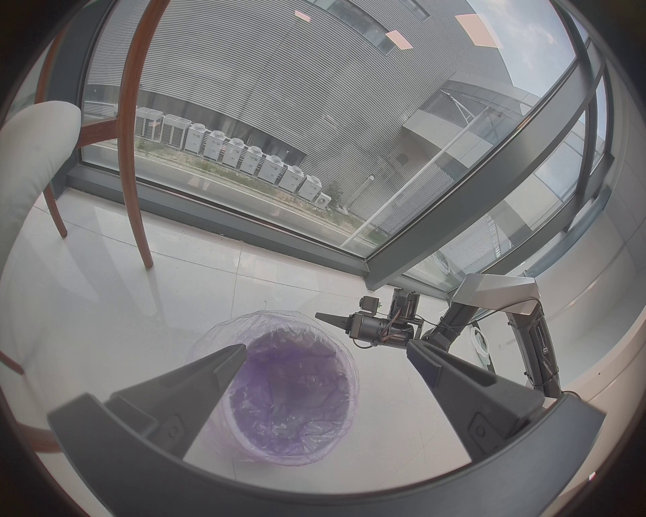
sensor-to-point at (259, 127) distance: 39.2 centimeters
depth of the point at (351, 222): 71.9 centimeters
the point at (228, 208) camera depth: 56.2 centimeters
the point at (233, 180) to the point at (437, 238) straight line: 79.0 centimeters
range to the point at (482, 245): 103.3 centimeters
